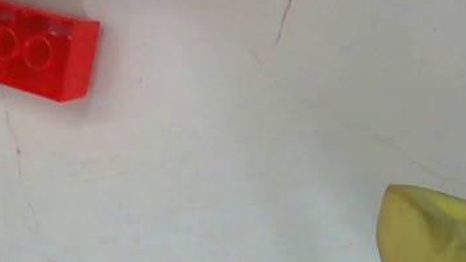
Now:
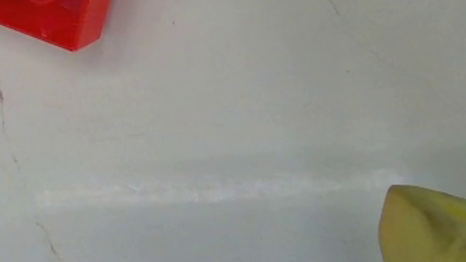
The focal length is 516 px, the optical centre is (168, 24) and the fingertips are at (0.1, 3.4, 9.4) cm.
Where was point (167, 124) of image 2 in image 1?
[143, 162]
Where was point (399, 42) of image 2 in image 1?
[307, 80]
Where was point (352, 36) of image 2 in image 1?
[272, 78]
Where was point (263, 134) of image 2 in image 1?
[217, 163]
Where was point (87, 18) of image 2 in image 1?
[71, 77]
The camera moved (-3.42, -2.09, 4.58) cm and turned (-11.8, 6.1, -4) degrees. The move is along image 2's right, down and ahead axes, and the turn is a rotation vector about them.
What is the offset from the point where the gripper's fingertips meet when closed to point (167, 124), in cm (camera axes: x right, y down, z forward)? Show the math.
Same point in image 1: (143, 162)
Lens distortion: small
Corrected for the turn = (143, 162) rotated by (11.8, -6.1, 4) degrees = (83, 50)
Disparity in x = 83 - 167 = -84 px
Pixels from centre = 83 - 168 = -85 px
Depth = (focal length * move right - pixels from centre * move ahead) / disparity = (516 * (-3.42) - (-85) * 4.58) / (-84) = (-1764.72 - (-389.3)) / (-84) = -1375.42 / (-84) = 16.4 cm
Right of the camera = (x - centre x) * depth / focal length = (167 - 168) * 16.4 / 516 = 0.0 cm
Down from the camera = (y - centre y) * depth / focal length = (124 - 24) * 16.4 / 516 = 3.2 cm
Offset = (right, down, depth) - fingertips = (0.0, 3.2, 16.4) - (0.1, 3.4, 9.4) = (-0.1, -0.2, 7.0) cm
Would closing now pinch that exact spot? no
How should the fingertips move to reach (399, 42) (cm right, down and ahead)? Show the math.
Same point in image 1: (307, 80)
Lens distortion: small
Corrected for the turn = (307, 80) rotated by (11.8, -6.1, 4) degrees = (249, -19)
Disparity in x = 249 - 399 = -150 px
Pixels from centre = 249 - 168 = 81 px
Depth = (focal length * move right - pixels from centre * move ahead) / disparity = (516 * (-3.42) - 81 * 4.58) / (-150) = (-1764.72 - 370.98) / (-150) = -2135.7 / (-150) = 14.2 cm
Right of the camera = (x - centre x) * depth / focal length = (399 - 168) * 14.2 / 516 = 6.4 cm
Down from the camera = (y - centre y) * depth / focal length = (42 - 24) * 14.2 / 516 = 0.5 cm
Offset = (right, down, depth) - fingertips = (6.4, 0.5, 14.2) - (0.1, 3.4, 9.4) = (6.3, -2.9, 4.8) cm
Would closing now pinch that exact spot? no
